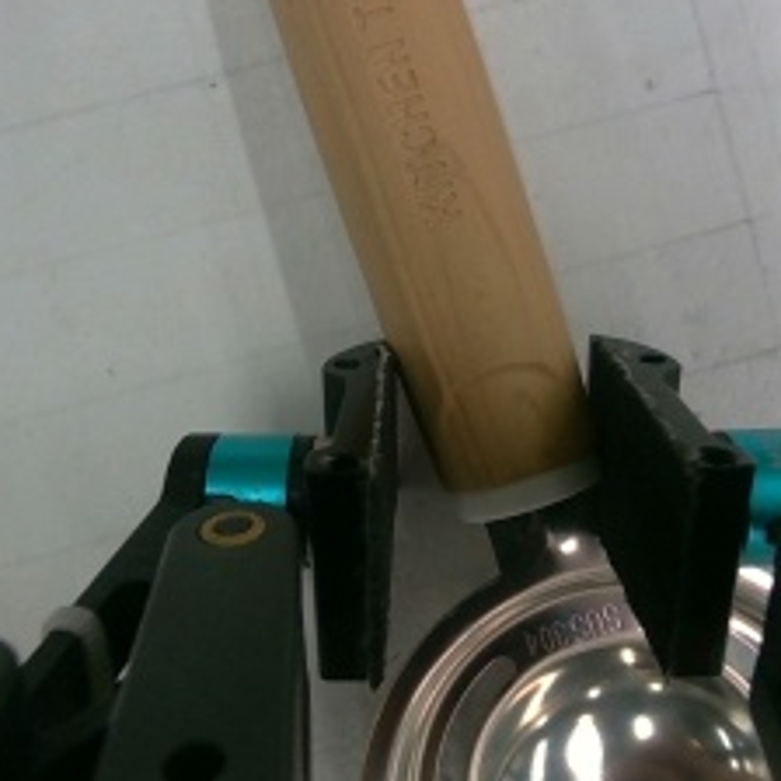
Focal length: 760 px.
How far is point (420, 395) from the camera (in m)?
0.087
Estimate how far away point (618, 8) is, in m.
0.107
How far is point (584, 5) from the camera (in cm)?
10.6
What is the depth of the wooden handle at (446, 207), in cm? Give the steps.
True size ≈ 2.2 cm
Endpoints: (353, 239), (518, 184)
Apparent size = √((518 − 353)² + (239 − 184)²) = 174 px
Distance from the camera = focal length × true size / apparent size = 760 × 2.2 / 174 = 9.6 cm
